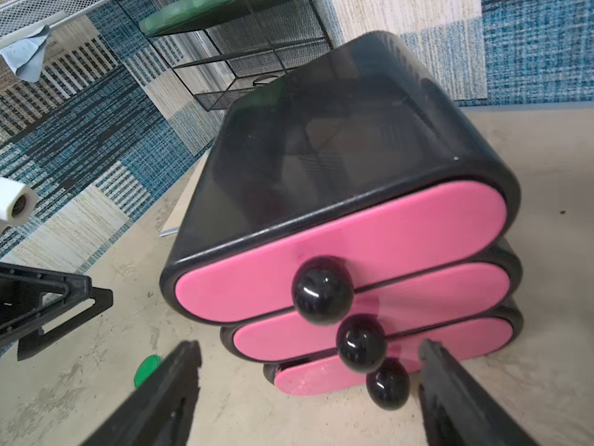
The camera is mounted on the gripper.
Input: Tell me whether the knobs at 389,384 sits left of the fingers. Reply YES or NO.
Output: NO
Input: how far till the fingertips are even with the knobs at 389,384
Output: 6.0 centimeters
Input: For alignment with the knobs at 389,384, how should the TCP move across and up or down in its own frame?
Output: right: 5.1 centimeters and down: 10.3 centimeters
